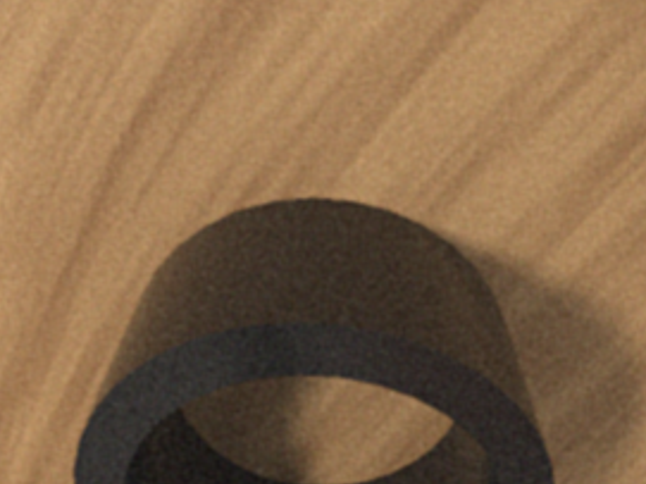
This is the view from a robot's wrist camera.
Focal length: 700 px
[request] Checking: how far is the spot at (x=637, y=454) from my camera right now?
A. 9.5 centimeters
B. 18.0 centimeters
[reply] B
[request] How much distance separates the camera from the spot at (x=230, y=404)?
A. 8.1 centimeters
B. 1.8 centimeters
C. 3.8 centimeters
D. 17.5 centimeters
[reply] D
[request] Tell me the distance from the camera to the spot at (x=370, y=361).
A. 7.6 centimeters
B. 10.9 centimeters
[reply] B
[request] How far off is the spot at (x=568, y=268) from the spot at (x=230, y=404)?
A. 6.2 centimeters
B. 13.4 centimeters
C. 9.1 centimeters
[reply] C
